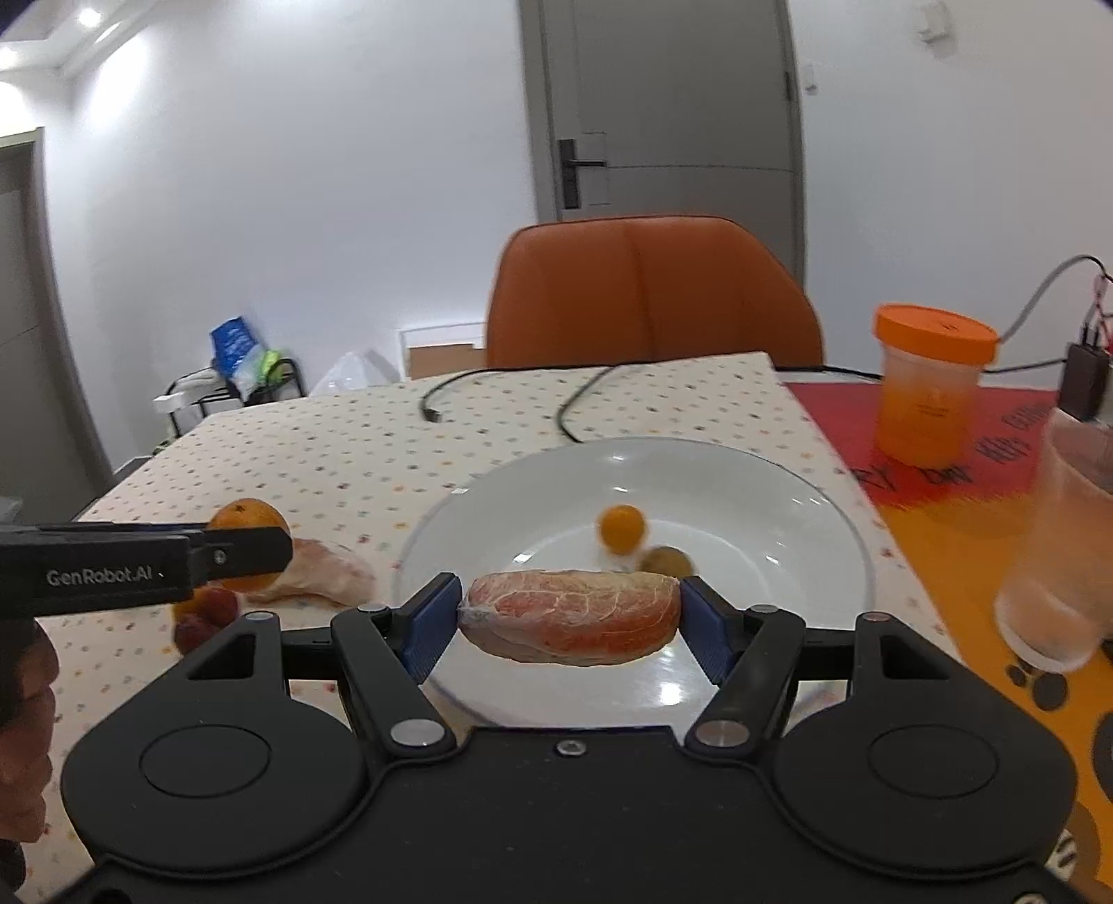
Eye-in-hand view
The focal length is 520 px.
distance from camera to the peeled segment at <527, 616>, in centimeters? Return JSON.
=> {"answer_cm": 11.4}
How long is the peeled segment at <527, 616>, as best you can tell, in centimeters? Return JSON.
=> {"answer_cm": 5.2}
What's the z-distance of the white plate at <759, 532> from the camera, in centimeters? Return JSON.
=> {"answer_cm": 25.7}
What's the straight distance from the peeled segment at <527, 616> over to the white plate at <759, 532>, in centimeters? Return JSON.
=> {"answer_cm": 17.8}
